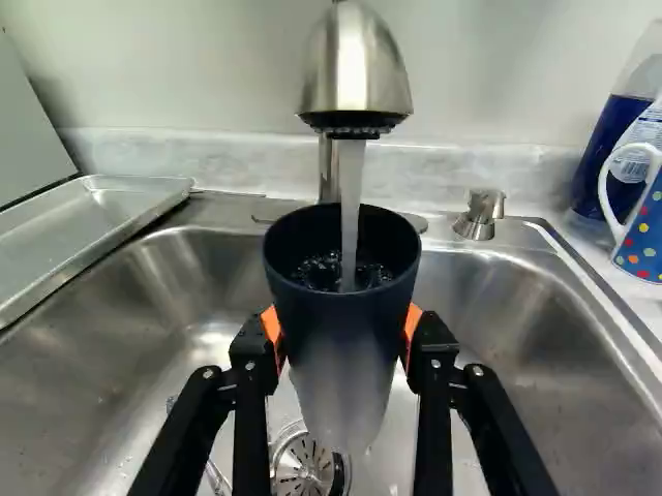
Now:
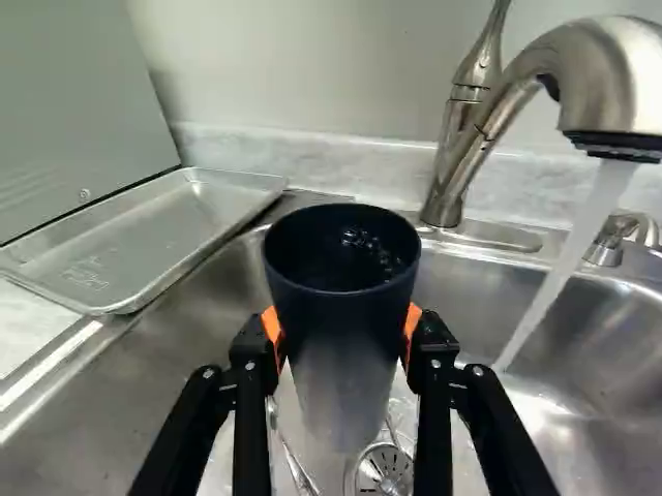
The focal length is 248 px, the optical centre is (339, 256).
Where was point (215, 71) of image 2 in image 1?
[104, 74]
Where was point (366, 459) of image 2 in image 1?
[287, 449]
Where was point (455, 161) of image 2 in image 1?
[328, 153]
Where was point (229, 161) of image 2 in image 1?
[132, 166]
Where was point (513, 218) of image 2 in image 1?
[410, 204]
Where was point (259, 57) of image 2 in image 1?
[146, 58]
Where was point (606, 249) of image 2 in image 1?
[479, 225]
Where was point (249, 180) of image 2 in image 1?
[154, 184]
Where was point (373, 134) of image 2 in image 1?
[275, 132]
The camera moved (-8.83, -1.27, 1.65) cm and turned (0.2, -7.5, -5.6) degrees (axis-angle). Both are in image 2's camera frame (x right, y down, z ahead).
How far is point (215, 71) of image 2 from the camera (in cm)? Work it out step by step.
Same point in image 1: (104, 74)
Lens distortion: too large to triangulate
Depth by eye ≈ 42.3 cm
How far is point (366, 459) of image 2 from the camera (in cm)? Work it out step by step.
Same point in image 1: (287, 449)
Lens distortion: small
Without the rotation = (287, 449) rotated by (-0.2, 7.5, 5.6) degrees = (302, 442)
Parallax in x = 302 - 366 = -64 px
Pixels from centre = 302 - 339 = -37 px
Depth = (focal length · move right - pixels from centre · move ahead) / parallax = (248 · (-8.83) - (-37) · 1.65) / (-64) = (-2189.84 - (-61.05)) / (-64) = -2128.79 / (-64) = 33.3 cm
